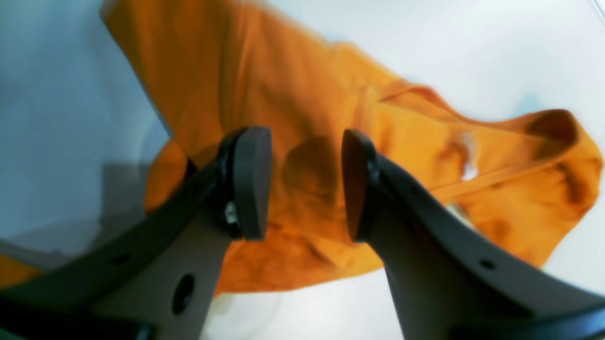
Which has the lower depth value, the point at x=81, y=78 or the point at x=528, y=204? the point at x=81, y=78
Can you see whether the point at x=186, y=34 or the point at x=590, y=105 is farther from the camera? the point at x=590, y=105
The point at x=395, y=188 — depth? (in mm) 79 mm
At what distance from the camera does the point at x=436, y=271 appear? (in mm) 61 mm
